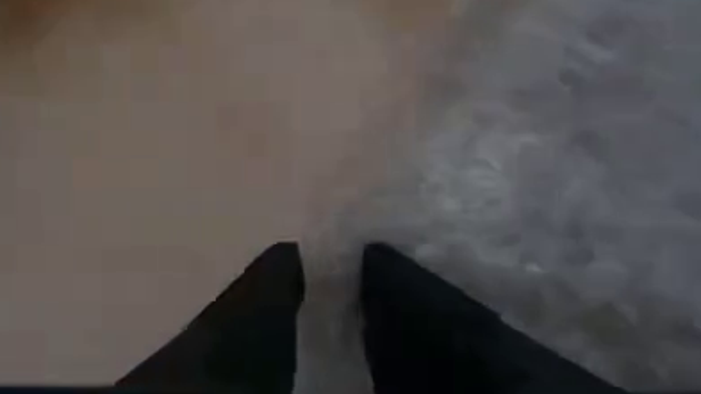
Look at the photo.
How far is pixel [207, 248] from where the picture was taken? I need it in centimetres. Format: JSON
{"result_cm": 11.6}

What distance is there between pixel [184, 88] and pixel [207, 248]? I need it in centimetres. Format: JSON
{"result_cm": 3.5}

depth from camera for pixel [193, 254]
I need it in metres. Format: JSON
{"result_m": 0.117}

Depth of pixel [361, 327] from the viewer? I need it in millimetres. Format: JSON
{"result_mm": 103}

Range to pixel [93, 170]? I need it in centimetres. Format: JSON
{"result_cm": 12.4}

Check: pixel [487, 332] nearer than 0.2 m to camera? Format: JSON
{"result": true}

